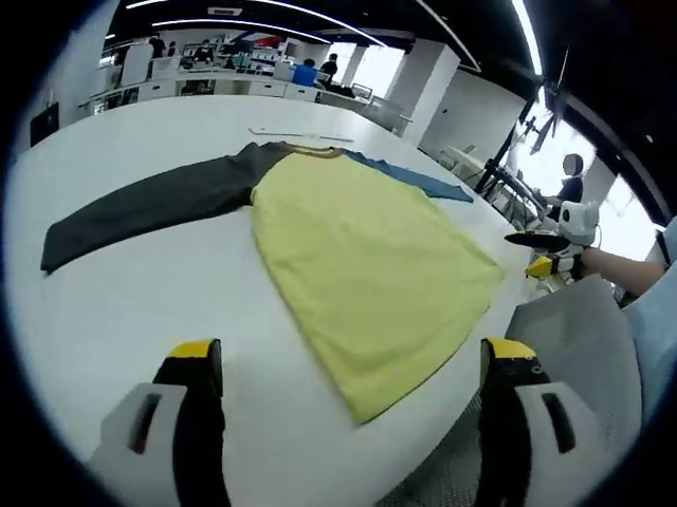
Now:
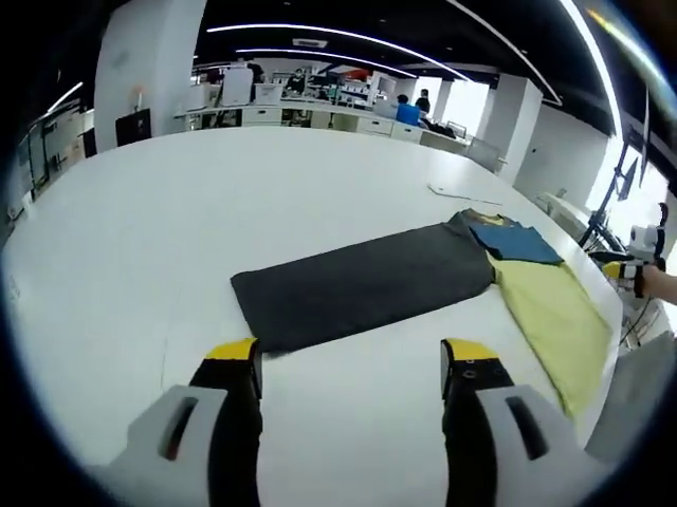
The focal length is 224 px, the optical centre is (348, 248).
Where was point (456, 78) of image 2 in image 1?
[371, 44]
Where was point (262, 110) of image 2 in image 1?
[157, 85]
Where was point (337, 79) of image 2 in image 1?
[246, 47]
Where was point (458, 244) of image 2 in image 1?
[230, 172]
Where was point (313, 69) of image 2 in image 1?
[226, 38]
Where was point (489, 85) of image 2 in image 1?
[404, 50]
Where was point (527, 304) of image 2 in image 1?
[296, 226]
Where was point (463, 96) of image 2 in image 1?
[377, 61]
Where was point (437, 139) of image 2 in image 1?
[334, 99]
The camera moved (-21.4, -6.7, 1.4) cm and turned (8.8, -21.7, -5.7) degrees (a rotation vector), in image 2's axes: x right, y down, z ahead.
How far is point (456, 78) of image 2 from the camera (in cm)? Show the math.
In image 1: (371, 44)
Lens distortion: too large to triangulate
Depth ≈ 452.5 cm
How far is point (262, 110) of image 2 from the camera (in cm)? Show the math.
In image 1: (157, 85)
Lens distortion: too large to triangulate
Depth ≈ 168.6 cm
